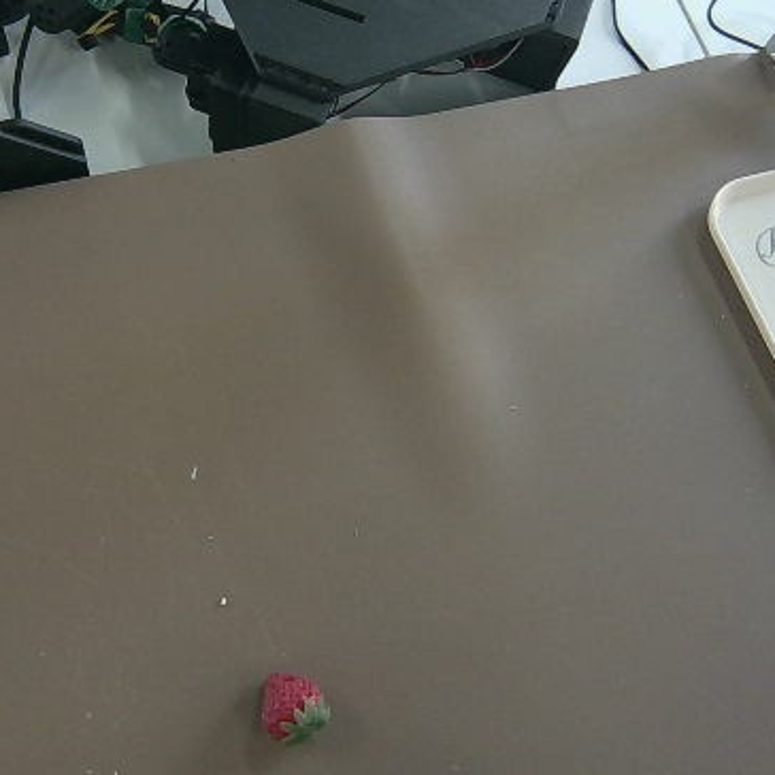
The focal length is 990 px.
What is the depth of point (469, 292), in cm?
61.8
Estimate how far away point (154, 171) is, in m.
0.63
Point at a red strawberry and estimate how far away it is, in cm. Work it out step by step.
Pixel: (297, 712)
Edge pixels: (261, 705), (329, 714)
Apparent span = √((329 − 261)² + (714 − 705)²) = 69 px
True span ≈ 3.4 cm
Depth = focal length × true span ÷ apparent span = 990 × 3.4 ÷ 69 = 48.8 cm
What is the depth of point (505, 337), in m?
0.61
